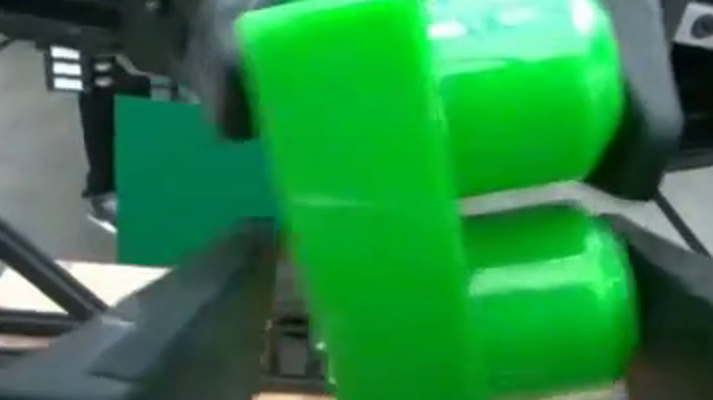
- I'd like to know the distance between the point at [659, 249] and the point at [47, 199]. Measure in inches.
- roughly 104.1 in
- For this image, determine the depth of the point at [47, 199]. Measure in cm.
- roughly 245.5 cm
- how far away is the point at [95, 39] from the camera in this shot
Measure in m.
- roughly 0.148 m
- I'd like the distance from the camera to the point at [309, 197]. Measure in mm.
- roughly 72 mm
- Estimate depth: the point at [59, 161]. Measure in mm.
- roughly 2729 mm
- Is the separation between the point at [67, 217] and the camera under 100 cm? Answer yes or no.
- no
